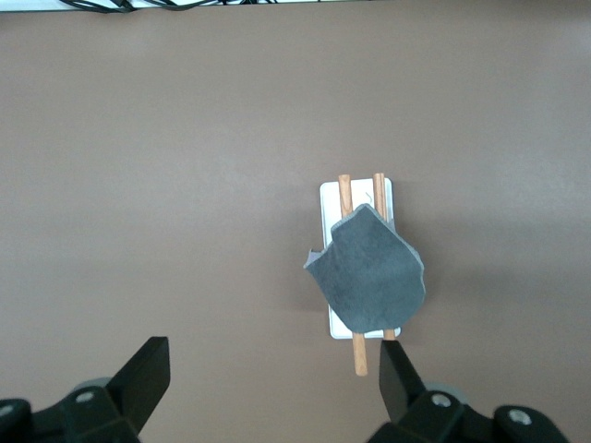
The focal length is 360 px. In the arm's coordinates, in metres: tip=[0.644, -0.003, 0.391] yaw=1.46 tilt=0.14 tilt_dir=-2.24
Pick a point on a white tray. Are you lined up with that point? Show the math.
White tray: pixel (362, 188)
Spot straight below the gripper: (316, 273)
Gap right in the image ~ 0.063 m
Gap up in the image ~ 0.109 m
Image right, in the arm's axes = (cos(yaw), sin(yaw)) = (cos(1.46), sin(1.46)) = (0.111, 0.994)
Image up, in the arm's axes = (-sin(yaw), cos(yaw)) = (-0.994, 0.111)
Move = gap right * image right + gap up * image up = 0.063 * (0.111, 0.994) + 0.109 * (-0.994, 0.111) = (-0.101, 0.075) m
Target = tip + move = (0.644, -0.003) + (-0.101, 0.075) = (0.543, 0.072) m
Distance to move = sqrt((-0.101)**2 + 0.075**2) = 0.126 m
Lined up (within 0.02 m)? 0.126 >= 0.02, so no
